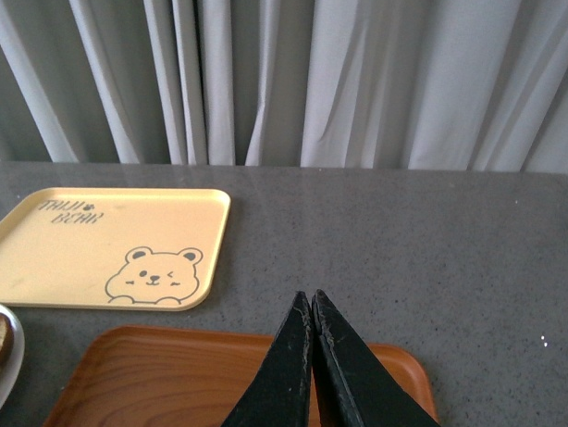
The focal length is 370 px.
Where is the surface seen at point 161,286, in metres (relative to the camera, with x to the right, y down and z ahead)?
(-0.138, 0.082, 0.412)

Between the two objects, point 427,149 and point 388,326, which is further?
point 427,149

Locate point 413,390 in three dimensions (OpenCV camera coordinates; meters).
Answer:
(0.110, 0.150, 0.309)

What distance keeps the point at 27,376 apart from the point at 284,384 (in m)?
0.36

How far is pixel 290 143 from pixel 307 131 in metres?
0.04

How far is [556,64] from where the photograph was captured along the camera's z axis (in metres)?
0.49

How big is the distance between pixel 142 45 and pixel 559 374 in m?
0.65

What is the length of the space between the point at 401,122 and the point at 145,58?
413 mm

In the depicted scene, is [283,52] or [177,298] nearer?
[177,298]

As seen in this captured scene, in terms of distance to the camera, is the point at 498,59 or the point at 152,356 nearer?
the point at 152,356

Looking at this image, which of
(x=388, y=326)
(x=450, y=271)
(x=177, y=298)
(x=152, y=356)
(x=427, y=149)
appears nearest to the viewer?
(x=152, y=356)

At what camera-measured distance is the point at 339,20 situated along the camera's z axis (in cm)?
47.4

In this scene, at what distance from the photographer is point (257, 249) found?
46.2 cm

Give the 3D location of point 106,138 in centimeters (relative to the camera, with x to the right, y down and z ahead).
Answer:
(-31.5, -13.4, 65.1)

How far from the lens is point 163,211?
1.750 ft

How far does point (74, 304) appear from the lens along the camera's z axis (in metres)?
0.38

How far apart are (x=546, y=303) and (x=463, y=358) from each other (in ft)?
0.43

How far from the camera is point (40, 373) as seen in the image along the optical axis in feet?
1.07

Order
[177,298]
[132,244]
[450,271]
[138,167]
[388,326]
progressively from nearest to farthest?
[388,326] → [177,298] → [450,271] → [132,244] → [138,167]

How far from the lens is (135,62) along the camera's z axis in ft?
1.85

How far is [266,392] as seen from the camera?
0.06m

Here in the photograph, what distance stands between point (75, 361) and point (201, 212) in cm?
25.1

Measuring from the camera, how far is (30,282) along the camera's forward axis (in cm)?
41.7
